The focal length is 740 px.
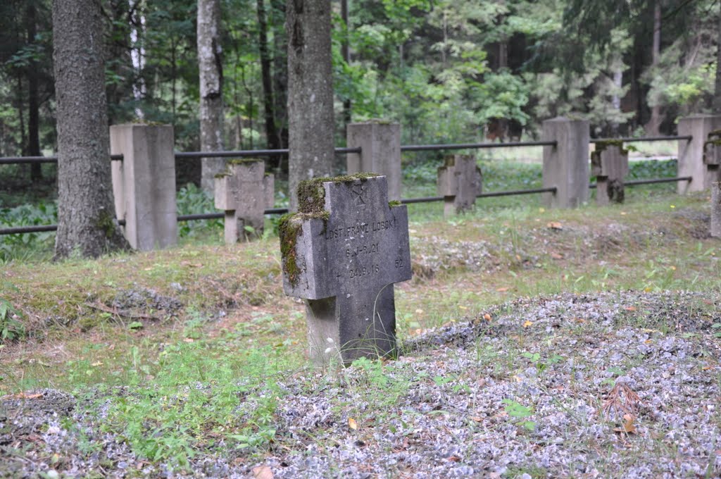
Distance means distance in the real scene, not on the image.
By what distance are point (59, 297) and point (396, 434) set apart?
4095 millimetres

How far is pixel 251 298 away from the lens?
7.19m

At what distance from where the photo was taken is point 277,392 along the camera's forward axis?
3852mm

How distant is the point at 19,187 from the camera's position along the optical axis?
16.8 metres

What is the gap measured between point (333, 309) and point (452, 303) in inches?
95.0

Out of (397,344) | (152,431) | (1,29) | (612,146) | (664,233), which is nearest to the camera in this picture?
(152,431)

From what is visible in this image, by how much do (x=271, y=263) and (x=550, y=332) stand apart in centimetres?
349

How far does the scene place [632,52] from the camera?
25.2m

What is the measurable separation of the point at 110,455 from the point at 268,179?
624 cm

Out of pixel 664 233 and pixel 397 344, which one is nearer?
pixel 397 344

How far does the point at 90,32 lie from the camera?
7742 mm

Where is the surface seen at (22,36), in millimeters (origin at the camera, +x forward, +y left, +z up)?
(15742, 7156, 4282)

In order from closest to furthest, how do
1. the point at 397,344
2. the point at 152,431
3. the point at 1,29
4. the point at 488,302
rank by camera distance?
the point at 152,431 < the point at 397,344 < the point at 488,302 < the point at 1,29

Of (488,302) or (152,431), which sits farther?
(488,302)

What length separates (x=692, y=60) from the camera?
99.2 feet

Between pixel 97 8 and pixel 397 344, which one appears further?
pixel 97 8

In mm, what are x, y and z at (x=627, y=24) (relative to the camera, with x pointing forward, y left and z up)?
(18047, -6479, 5216)

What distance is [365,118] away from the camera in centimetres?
2062

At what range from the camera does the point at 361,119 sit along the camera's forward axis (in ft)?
68.7

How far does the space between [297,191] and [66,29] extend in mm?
4139

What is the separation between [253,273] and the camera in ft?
24.5

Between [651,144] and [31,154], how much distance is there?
25649 mm

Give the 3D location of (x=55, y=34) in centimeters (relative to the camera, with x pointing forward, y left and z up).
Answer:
(771, 316, 212)
